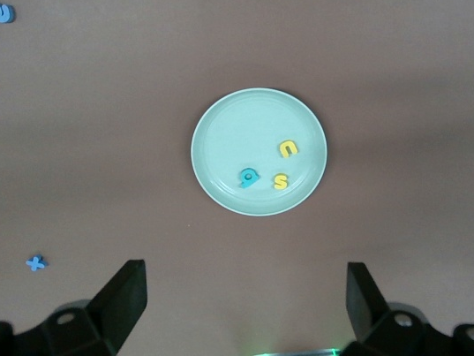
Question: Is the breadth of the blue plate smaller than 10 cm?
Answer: No.

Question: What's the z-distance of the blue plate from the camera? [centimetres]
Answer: The camera is 51.7 cm from the blue plate.

